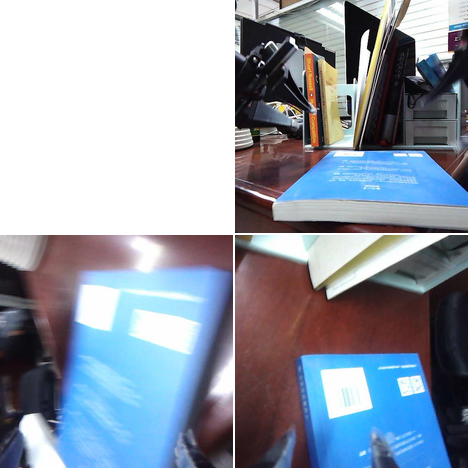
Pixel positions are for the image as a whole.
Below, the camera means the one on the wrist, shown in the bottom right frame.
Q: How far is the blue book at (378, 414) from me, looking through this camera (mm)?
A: The blue book at (378, 414) sits 217 millimetres from the camera.
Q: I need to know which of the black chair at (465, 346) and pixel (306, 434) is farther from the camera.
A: Measured from the camera, the farther of the black chair at (465, 346) and pixel (306, 434) is the black chair at (465, 346).
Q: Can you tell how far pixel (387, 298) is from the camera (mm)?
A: Pixel (387, 298) has a depth from the camera of 320 millimetres.
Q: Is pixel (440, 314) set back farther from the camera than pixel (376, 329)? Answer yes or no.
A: Yes.
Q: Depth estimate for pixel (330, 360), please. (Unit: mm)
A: In camera coordinates, pixel (330, 360) has a depth of 200 millimetres.
